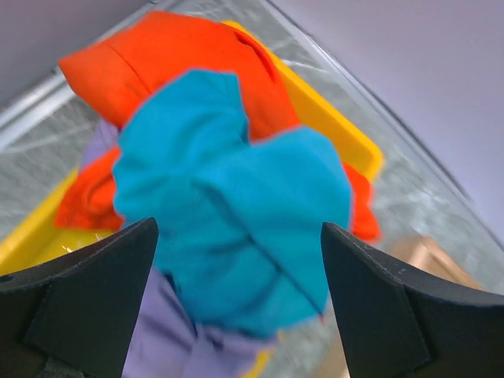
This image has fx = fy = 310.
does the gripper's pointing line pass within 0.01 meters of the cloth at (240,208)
No
